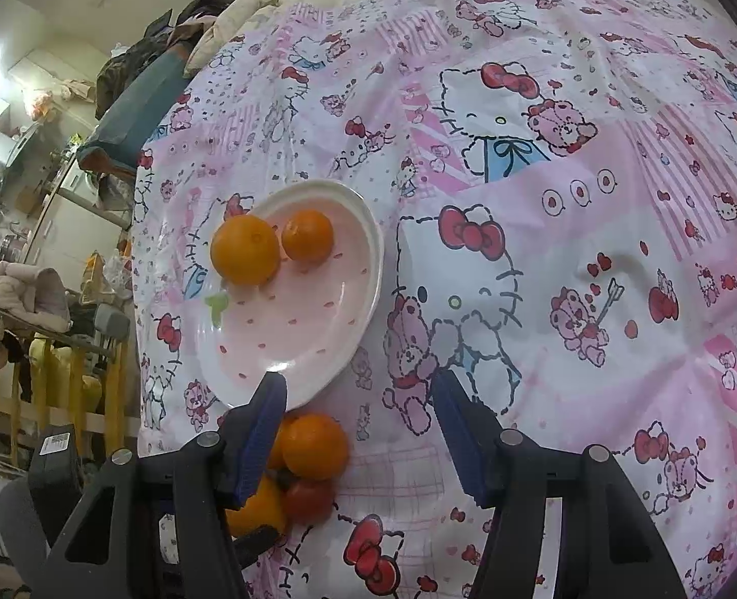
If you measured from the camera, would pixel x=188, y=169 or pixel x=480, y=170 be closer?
Pixel x=480, y=170.

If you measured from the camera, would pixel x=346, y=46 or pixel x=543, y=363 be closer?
Pixel x=543, y=363.

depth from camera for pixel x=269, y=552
173 millimetres.

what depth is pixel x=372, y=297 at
189 millimetres.

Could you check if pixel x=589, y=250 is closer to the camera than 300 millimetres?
Yes.

